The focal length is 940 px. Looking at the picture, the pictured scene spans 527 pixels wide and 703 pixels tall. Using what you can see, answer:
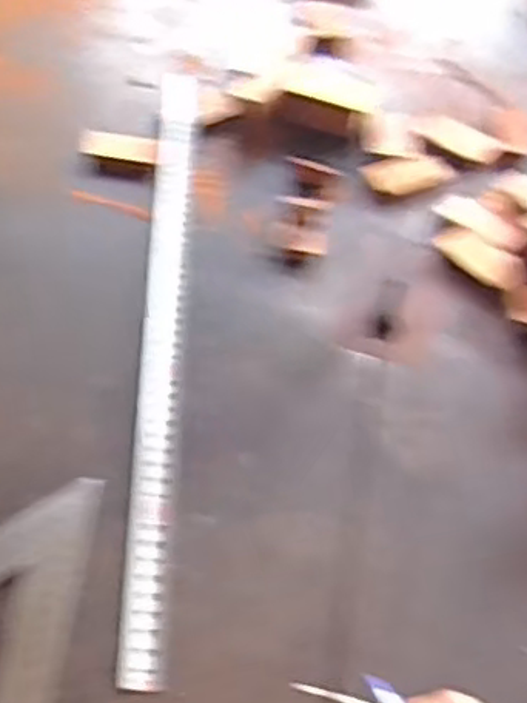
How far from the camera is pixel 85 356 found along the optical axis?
1.888ft

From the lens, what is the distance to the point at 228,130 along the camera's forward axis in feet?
2.416

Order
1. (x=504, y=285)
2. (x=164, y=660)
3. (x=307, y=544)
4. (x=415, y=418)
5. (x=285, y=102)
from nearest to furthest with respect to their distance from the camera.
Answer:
(x=164, y=660), (x=307, y=544), (x=415, y=418), (x=504, y=285), (x=285, y=102)

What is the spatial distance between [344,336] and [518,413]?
0.115 meters

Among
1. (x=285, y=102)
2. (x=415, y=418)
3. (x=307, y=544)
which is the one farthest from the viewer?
(x=285, y=102)

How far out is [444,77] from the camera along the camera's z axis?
2.652 ft

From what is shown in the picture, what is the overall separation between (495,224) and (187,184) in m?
0.218

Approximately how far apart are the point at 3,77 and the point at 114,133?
130mm

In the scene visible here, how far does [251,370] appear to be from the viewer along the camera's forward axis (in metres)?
0.584

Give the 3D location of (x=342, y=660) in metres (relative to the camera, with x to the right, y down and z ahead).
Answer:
(0.039, 0.154, 0.472)

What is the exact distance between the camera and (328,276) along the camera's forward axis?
0.642 m

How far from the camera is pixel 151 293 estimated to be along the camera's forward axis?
0.615m

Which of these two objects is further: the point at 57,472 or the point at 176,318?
the point at 176,318

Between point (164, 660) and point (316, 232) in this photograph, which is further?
point (316, 232)

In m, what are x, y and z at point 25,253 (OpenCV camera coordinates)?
(-0.161, -0.066, 0.624)

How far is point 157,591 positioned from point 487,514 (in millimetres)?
194

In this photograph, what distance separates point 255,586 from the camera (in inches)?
19.46

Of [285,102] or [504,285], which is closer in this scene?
[504,285]

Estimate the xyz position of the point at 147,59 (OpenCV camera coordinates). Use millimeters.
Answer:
(-98, -244, 791)

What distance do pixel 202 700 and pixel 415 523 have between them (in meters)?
0.157

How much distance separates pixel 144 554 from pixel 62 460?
7.5 cm

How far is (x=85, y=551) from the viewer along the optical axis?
487 millimetres

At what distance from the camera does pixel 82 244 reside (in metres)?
0.636
